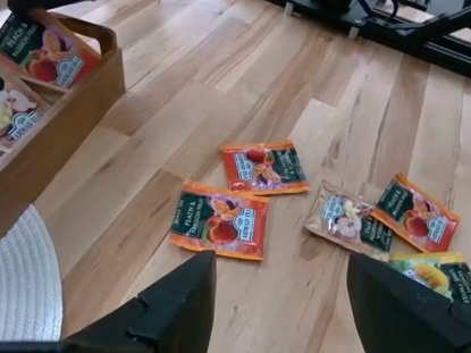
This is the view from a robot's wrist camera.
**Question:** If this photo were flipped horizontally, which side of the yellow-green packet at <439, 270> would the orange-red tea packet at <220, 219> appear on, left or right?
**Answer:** right

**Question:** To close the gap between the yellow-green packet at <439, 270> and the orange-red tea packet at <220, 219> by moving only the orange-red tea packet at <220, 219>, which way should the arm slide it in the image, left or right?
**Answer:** right

